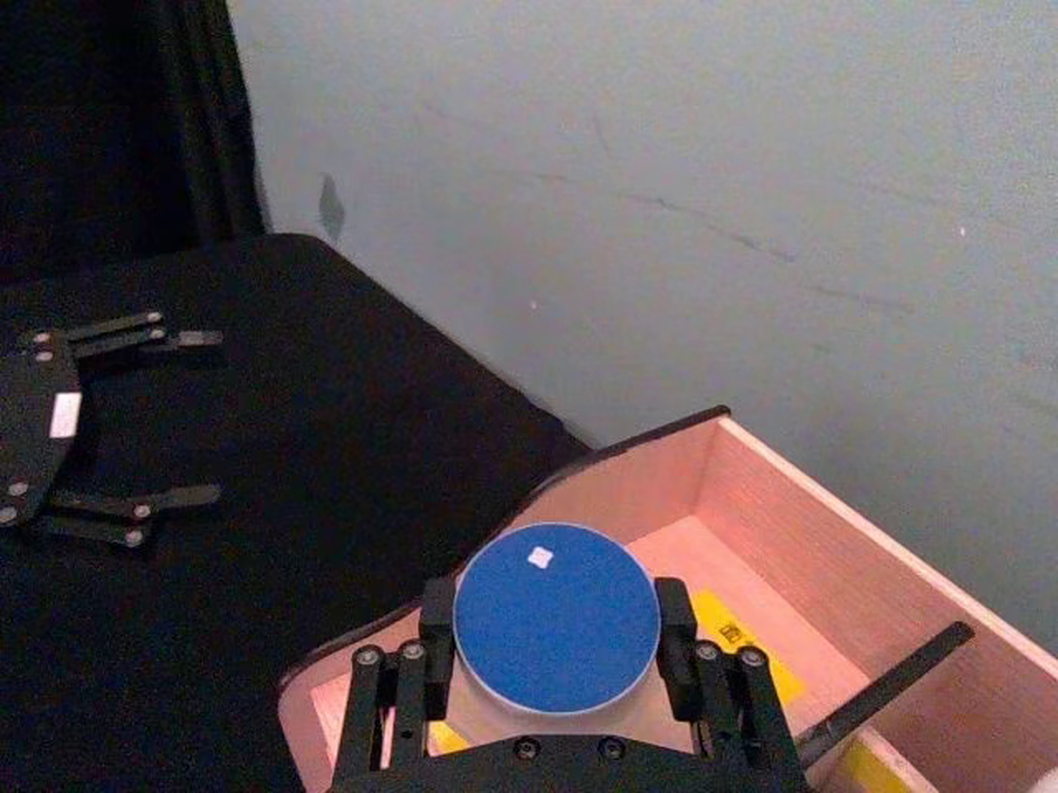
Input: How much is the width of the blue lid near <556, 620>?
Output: 4.6 cm.
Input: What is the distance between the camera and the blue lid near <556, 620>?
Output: 14.7 cm.
